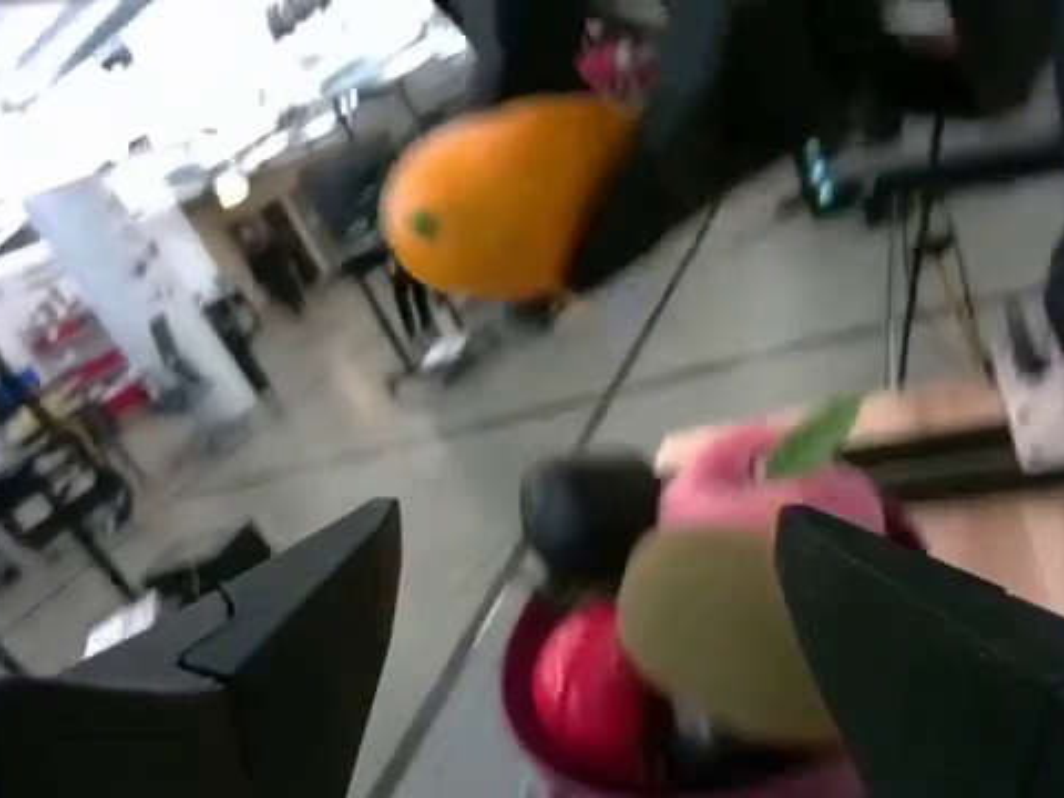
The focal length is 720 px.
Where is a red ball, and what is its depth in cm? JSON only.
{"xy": [590, 690], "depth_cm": 22.9}
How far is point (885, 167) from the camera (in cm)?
87.4
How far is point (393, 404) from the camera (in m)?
4.429
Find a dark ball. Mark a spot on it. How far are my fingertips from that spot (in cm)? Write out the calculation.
Where the fingertips would meet: at (591, 531), depth ≈ 11.0 cm
Dark ball: at (590, 495), depth ≈ 26.6 cm
Forward = object depth - fingertip depth = 26.6 - 11.0 = 15.6 cm
Right of the fingertips ≈ 1.4 cm
Down from the fingertips ≈ 1.4 cm
Straight-line distance = √(forward² + right² + down²) = √(15.6² + 1.4² + 1.4²) = 15.7 cm
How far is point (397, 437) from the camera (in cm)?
388.0
